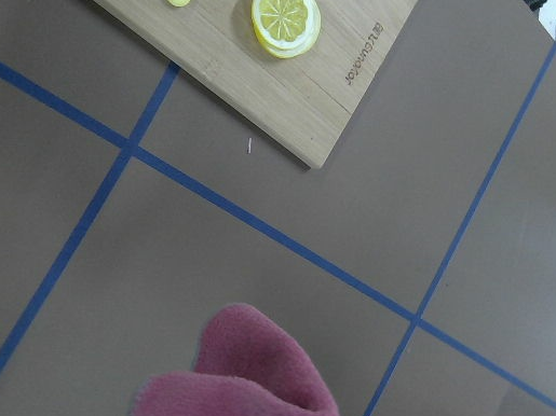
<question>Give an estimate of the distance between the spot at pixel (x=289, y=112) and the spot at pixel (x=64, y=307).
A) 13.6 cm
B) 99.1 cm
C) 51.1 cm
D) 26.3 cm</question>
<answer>D</answer>
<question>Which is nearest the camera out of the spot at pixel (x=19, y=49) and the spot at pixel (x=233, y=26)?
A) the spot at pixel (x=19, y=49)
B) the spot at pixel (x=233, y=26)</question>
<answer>A</answer>
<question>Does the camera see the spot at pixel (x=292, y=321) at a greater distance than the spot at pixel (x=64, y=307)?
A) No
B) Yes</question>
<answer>B</answer>
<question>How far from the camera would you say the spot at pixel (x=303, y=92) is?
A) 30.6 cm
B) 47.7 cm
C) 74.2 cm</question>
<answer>B</answer>
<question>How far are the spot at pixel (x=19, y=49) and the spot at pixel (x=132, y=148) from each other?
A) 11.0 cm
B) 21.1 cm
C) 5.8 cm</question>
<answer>A</answer>
